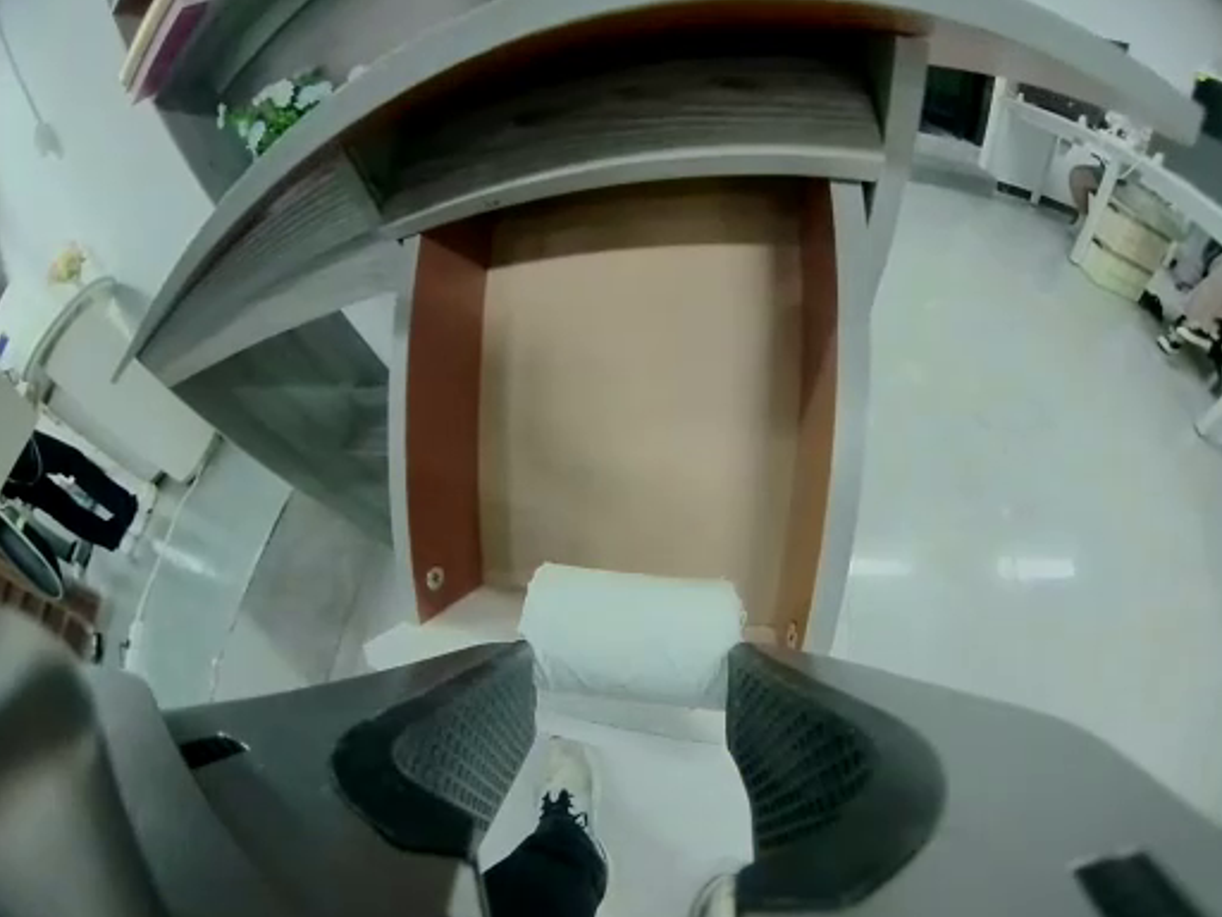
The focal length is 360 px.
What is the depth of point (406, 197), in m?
0.117
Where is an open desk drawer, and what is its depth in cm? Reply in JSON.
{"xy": [647, 385], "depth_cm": 17.0}
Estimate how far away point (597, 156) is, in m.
0.096
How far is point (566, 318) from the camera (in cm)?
17.6
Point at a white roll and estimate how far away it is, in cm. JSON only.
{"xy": [626, 634], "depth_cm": 7.9}
